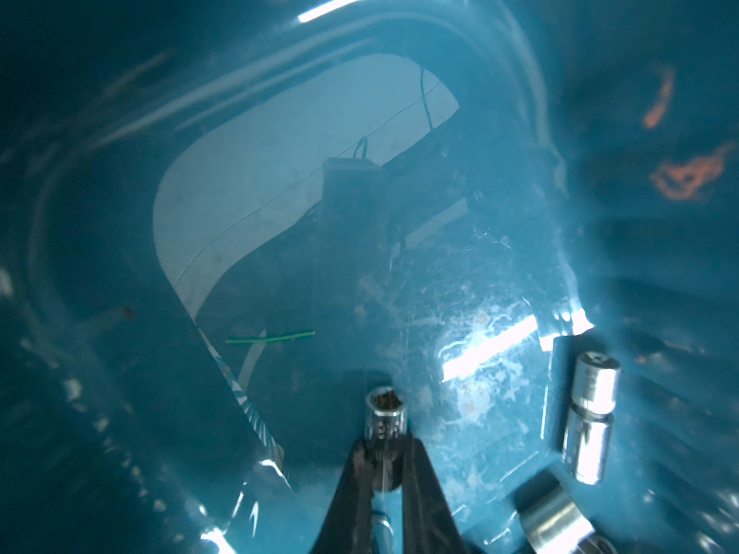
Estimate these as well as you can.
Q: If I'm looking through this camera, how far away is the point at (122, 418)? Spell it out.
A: Nine centimetres
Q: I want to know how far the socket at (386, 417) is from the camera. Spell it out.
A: Eight centimetres
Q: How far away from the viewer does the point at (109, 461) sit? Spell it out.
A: Nine centimetres
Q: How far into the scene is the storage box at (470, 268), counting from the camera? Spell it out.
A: Nine centimetres
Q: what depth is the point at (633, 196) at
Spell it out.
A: Seven centimetres
